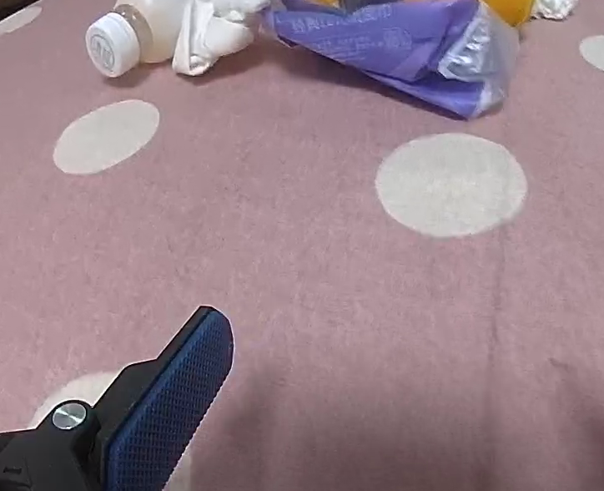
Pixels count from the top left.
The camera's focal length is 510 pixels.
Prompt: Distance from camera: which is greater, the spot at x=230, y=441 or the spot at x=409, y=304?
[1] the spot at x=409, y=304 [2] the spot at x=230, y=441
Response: 1

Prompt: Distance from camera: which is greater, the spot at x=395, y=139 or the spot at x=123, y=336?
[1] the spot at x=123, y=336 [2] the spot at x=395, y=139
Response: 2

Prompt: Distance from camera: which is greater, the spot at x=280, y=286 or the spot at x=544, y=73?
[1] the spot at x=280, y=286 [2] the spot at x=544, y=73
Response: 2

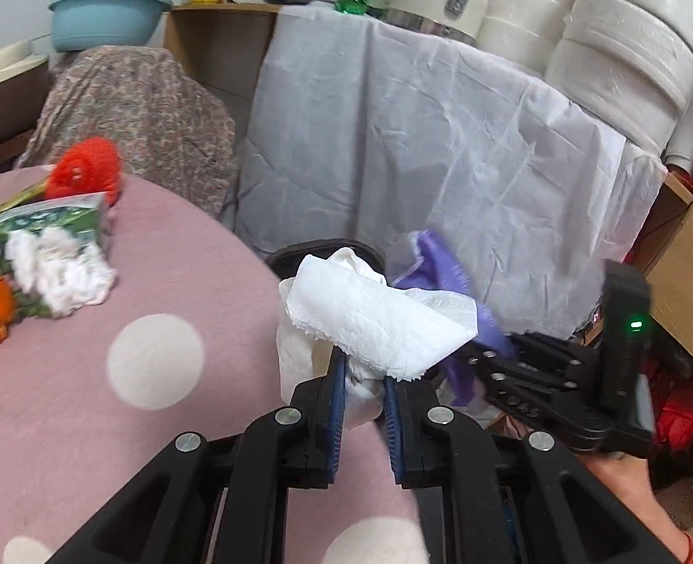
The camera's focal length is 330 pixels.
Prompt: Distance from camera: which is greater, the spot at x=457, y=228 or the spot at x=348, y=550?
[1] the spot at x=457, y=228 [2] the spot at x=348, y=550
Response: 1

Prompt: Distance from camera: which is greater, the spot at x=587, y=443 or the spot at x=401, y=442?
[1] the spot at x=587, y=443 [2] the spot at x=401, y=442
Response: 1

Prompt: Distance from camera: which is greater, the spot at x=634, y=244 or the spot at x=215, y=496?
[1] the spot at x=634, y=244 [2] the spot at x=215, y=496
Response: 1

